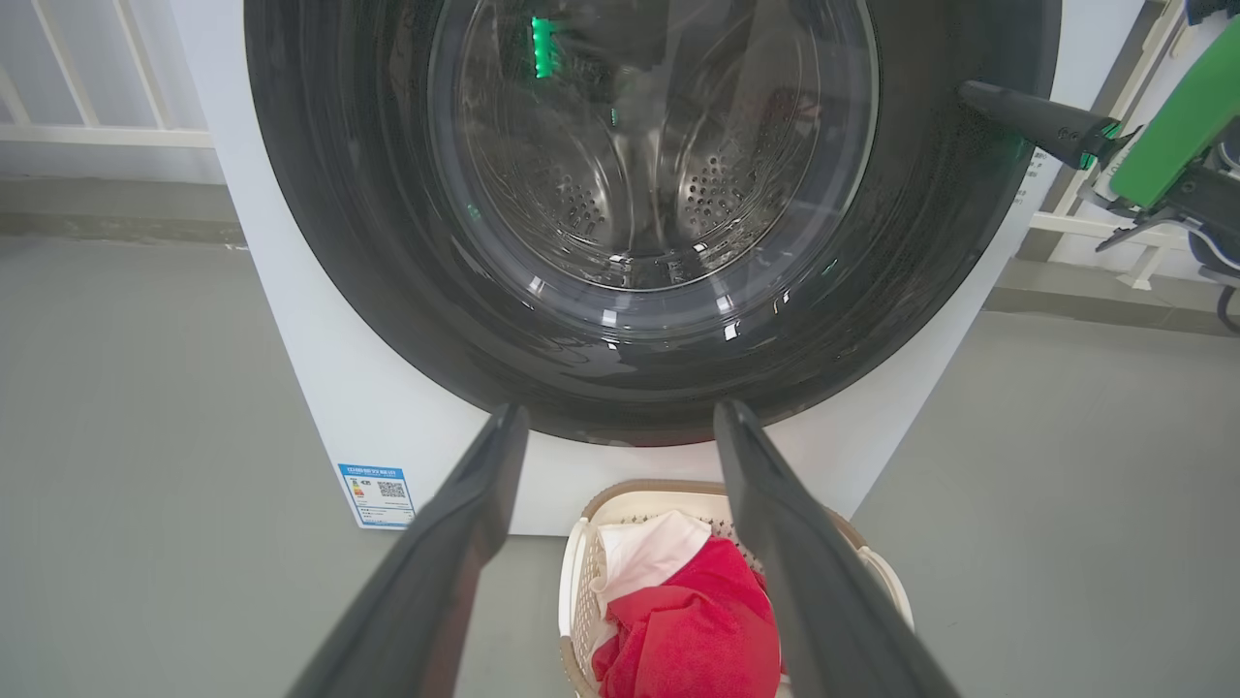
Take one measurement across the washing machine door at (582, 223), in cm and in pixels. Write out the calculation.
True size ~ 46.5 cm
Opposite edges: (298, 223), (1000, 223)
Apparent size = 1000 - 298 = 702 px
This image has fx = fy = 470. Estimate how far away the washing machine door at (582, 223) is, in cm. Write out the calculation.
Depth = focal length * true size / apparent size = 470 * 46.5 / 702 = 31.1 cm
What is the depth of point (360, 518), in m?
0.551
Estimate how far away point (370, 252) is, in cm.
32.3
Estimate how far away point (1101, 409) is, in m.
0.903
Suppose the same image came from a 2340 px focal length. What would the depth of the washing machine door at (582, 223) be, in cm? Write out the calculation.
Depth = focal length * true size / apparent size = 2340 * 46.5 / 702 = 155.0 cm
